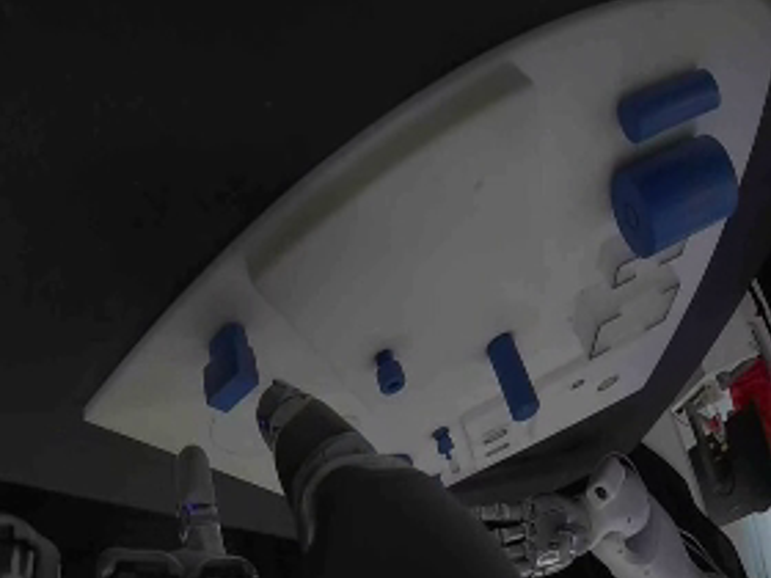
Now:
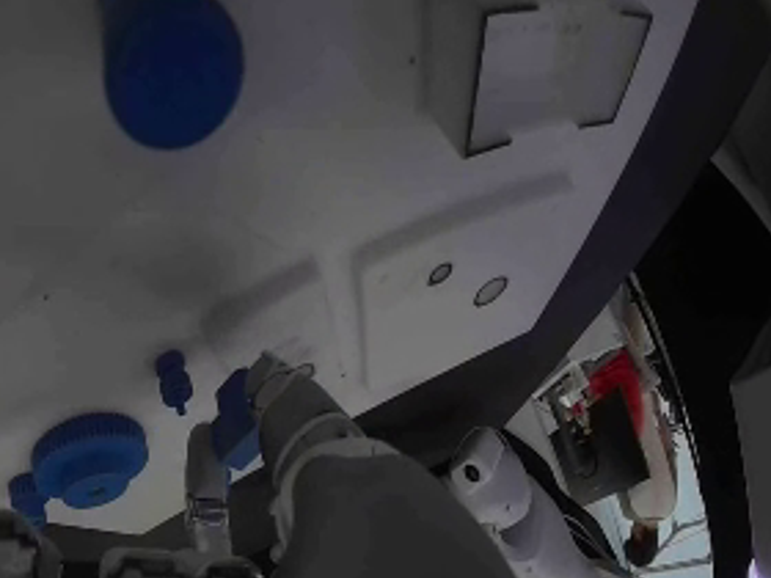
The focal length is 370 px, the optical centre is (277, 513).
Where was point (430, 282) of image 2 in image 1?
[575, 386]
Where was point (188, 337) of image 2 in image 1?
[457, 419]
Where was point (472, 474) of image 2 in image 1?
[601, 493]
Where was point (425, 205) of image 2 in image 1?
[573, 356]
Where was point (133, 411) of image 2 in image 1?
[416, 451]
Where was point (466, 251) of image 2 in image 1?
[594, 371]
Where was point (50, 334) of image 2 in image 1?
[405, 419]
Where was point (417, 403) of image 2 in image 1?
[564, 438]
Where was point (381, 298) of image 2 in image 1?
[549, 397]
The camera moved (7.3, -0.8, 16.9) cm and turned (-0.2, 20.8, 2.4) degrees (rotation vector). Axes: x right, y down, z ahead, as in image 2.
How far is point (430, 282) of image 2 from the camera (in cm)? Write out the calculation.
In image 1: (575, 386)
Lens distortion: too large to triangulate
Estimated depth ≈ 15.6 cm
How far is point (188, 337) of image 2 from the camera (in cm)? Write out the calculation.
In image 1: (457, 419)
Lens distortion: too large to triangulate
Estimated depth ≈ 14.5 cm
